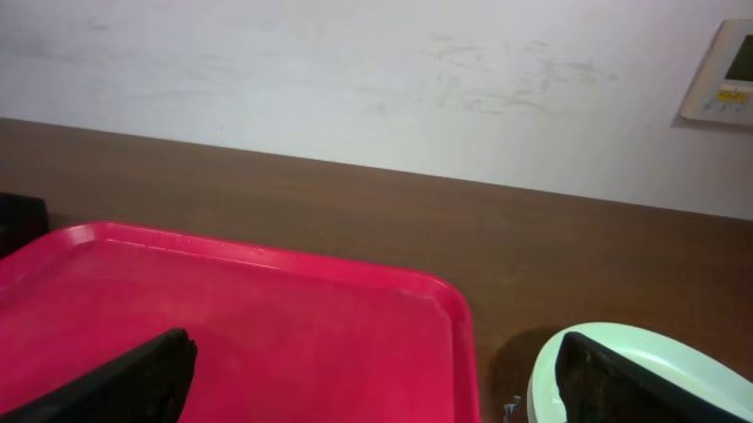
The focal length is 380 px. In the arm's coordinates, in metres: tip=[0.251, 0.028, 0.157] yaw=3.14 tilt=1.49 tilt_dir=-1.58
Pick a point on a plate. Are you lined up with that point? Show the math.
Plate: pixel (671, 346)
Where the gripper would land if it went straight down: below the picture
Gap right in the picture ≈ 0.235 m
Gap up in the picture ≈ 0.135 m
Picture right, in the arm's axes = (cos(yaw), sin(yaw)) = (cos(3.14), sin(3.14)) = (-1.000, 0.002)
Picture up, in the arm's axes = (-sin(yaw), cos(yaw)) = (-0.002, -1.000)
Move = gap right × picture right + gap up × picture up = 0.235 × (-1.000, 0.002) + 0.135 × (-0.002, -1.000) = (-0.235, -0.135) m
Target = tip + move = (0.251, 0.028) + (-0.235, -0.135) = (0.016, -0.107) m
Length of the move = √((-0.235)² + (-0.135)²) = 0.271 m
Lined up (within 0.02 m)? 0.271 ≥ 0.02, so no
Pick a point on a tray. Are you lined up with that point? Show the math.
Tray: pixel (260, 329)
Where the gripper would land if it went straight down: below the picture
Gap right in the picture ≈ -0.080 m
Gap up in the picture ≈ 0.159 m
Picture right, in the arm's axes = (cos(yaw), sin(yaw)) = (cos(3.14), sin(3.14)) = (-1.000, 0.002)
Picture up, in the arm's axes = (-sin(yaw), cos(yaw)) = (-0.002, -1.000)
Move = gap right × picture right + gap up × picture up = -0.080 × (-1.000, 0.002) + 0.159 × (-0.002, -1.000) = (0.080, -0.159) m
Target = tip + move = (0.251, 0.028) + (0.080, -0.159) = (0.331, -0.131) m
Length of the move = √(0.080² + (-0.159)²) = 0.178 m
Lined up (within 0.02 m)? 0.178 ≥ 0.02, so no
